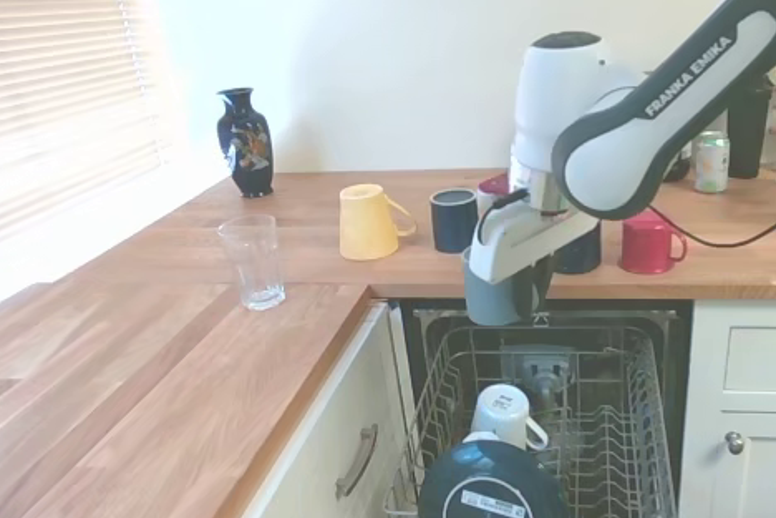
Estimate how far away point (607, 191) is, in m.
0.567
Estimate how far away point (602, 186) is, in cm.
56.6
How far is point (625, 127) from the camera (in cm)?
54.5
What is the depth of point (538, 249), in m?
0.767
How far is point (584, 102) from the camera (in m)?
0.655
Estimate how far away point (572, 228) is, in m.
0.803
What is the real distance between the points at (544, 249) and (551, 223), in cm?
3.3
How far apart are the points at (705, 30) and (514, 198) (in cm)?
27.5
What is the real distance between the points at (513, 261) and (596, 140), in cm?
21.8
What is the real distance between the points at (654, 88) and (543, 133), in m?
0.167
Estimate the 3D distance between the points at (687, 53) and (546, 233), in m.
0.302
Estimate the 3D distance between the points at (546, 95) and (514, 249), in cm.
17.4
